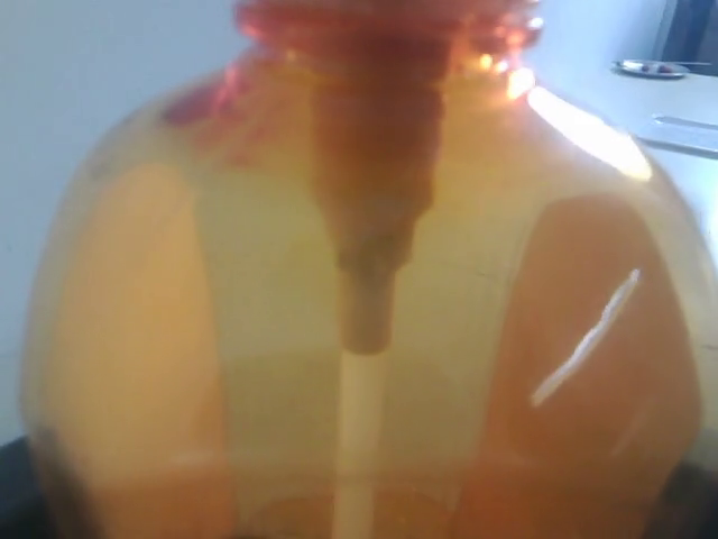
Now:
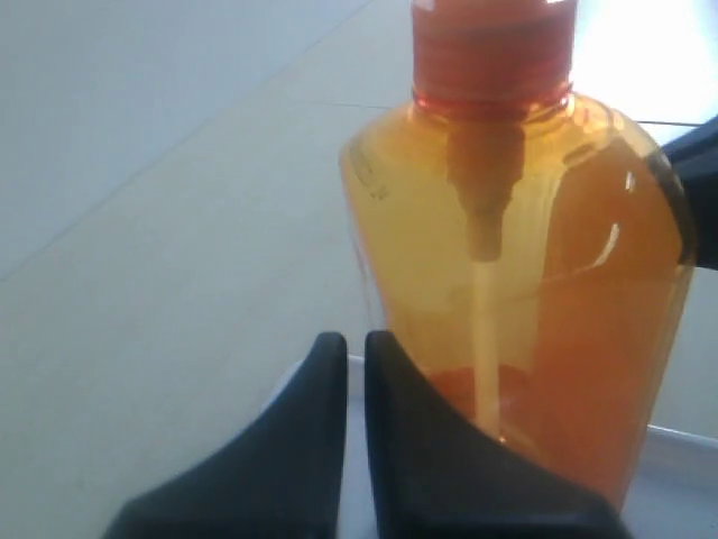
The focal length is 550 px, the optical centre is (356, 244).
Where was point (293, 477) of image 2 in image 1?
on the gripper
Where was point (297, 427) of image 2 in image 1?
on the gripper
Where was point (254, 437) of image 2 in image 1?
on the gripper
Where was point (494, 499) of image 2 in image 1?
on the gripper
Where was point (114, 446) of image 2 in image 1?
out of view
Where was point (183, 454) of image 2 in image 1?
out of view
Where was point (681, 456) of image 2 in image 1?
out of view
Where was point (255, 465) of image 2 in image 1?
on the gripper
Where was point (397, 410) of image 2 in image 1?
on the gripper
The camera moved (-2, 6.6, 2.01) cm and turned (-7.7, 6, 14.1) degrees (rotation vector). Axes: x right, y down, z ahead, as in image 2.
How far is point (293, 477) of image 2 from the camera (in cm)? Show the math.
Match in image 1: it moves with the camera, so can't triangulate
Depth ≈ 7.1 cm
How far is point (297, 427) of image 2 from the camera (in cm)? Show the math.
Match in image 1: it moves with the camera, so can't triangulate
Depth ≈ 8.5 cm
